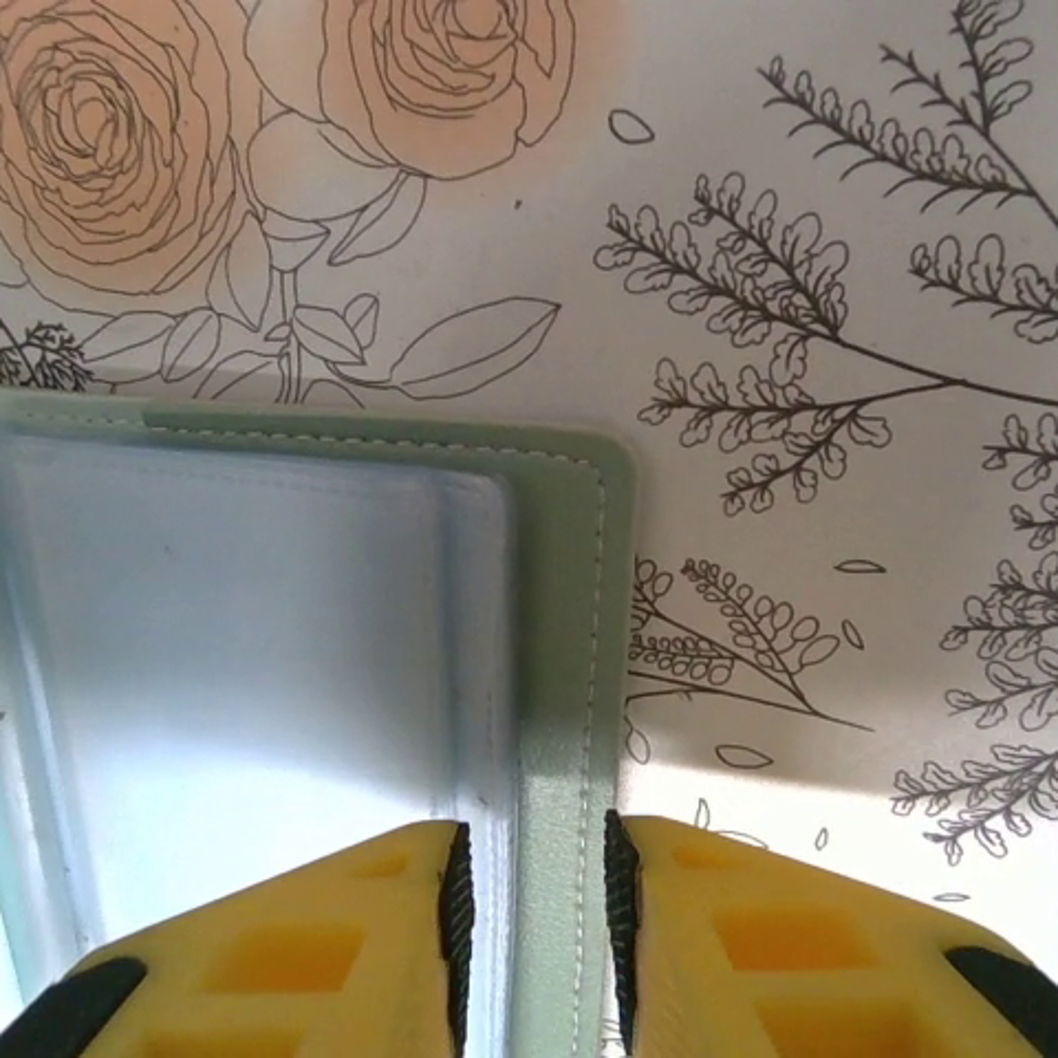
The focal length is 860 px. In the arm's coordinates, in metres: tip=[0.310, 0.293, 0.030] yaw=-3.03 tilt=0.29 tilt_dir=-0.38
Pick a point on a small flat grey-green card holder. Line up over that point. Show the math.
Small flat grey-green card holder: pixel (565, 574)
Spot straight below the gripper: (563, 791)
Gap right in the image ≈ 0.000 m
Gap up in the image ≈ 0.028 m
Image right, in the arm's axes = (cos(yaw), sin(yaw)) = (cos(-3.03), sin(-3.03)) = (-0.994, -0.111)
Image up, in the arm's axes = (-sin(yaw), cos(yaw)) = (0.111, -0.994)
Move = gap right * image right + gap up * image up = 0.000 * (-0.994, -0.111) + 0.028 * (0.111, -0.994) = (0.003, -0.028) m
Goal = tip + move = (0.310, 0.293) + (0.003, -0.028) = (0.313, 0.265) m
Length of the move = sqrt(0.003^2 + (-0.028)^2) = 0.028 m
Lined up before the move (within 0.02 m)? 0.028 >= 0.02, so no
